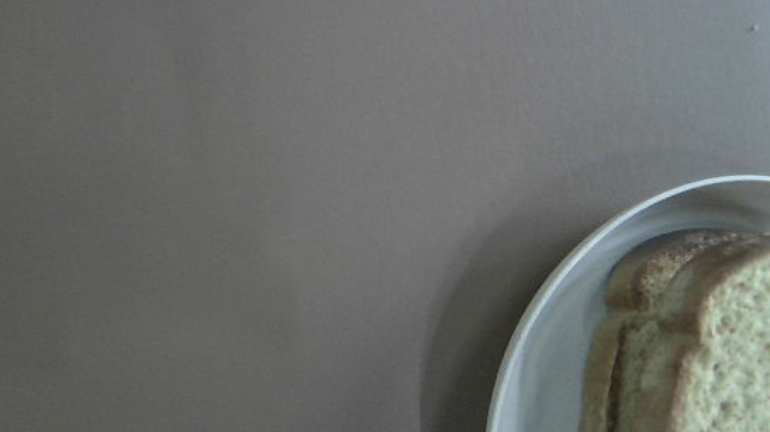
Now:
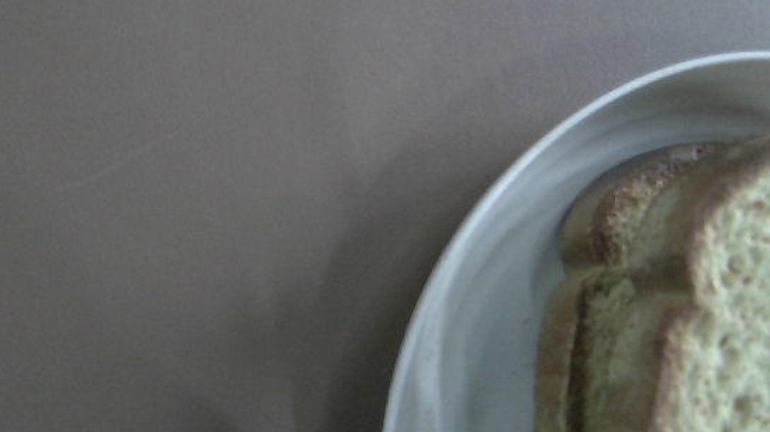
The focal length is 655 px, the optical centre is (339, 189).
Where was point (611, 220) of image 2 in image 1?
[644, 281]
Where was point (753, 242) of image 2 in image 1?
[737, 307]
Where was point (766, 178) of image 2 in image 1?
[747, 268]
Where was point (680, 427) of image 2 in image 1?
[686, 418]
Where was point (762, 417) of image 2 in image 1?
[737, 415]
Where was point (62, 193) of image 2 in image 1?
[283, 242]
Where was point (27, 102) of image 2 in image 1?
[266, 180]
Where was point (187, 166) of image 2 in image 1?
[363, 228]
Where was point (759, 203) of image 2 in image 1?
[742, 284]
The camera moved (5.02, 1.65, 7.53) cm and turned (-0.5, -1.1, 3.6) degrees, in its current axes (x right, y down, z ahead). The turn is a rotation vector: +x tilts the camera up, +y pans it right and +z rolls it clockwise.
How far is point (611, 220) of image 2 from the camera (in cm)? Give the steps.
In image 1: (644, 281)
Lens distortion: small
Without the rotation = (644, 281) rotated by (0.5, 1.1, -3.6) degrees = (664, 256)
Shift in x = 664 - 611 = 53 px
Pixels from centre = 664 - 339 = 325 px
Depth = (focal length · move right - pixels from centre · move ahead) / shift = (655 · 5.02 - 325 · 7.53) / 53 = (3288.1 - 2447.25) / 53 = 840.85 / 53 = 15.9 cm
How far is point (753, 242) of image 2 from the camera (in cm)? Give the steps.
In image 1: (737, 307)
Lens distortion: small
Without the rotation = (737, 307) rotated by (0.5, 1.1, -3.6) degrees = (760, 277)
Shift in y = 277 - 242 = 35 px
Pixels from centre = 277 - 189 = 88 px
Depth = (focal length · move down - pixels from centre · move ahead) / shift = (655 · 1.65 - 88 · 7.53) / 35 = (1080.75 - 662.64) / 35 = 418.11 / 35 = 11.9 cm
